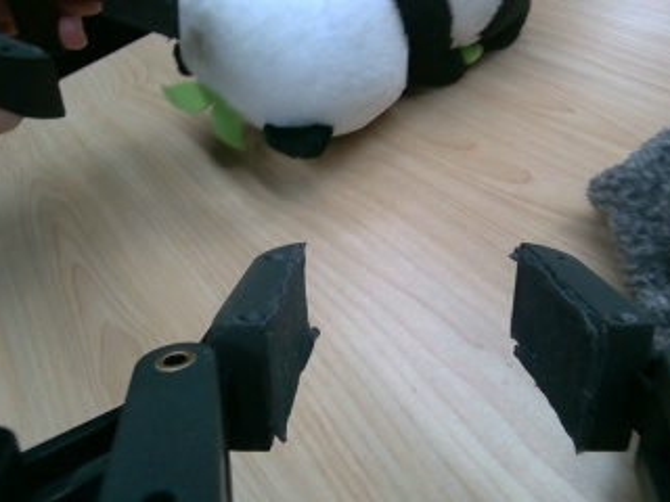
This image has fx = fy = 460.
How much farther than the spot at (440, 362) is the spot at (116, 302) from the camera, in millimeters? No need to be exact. 70 millimetres.
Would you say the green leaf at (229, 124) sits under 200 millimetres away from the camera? No.
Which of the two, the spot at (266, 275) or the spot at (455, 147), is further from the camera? The spot at (455, 147).
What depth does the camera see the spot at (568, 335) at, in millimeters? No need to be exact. 75 millimetres.
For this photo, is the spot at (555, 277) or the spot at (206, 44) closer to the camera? The spot at (555, 277).
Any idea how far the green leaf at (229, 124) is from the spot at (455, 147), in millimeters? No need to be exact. 137 millimetres.
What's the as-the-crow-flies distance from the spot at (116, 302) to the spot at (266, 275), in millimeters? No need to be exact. 206 millimetres.
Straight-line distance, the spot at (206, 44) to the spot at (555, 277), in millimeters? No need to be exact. 224 millimetres.
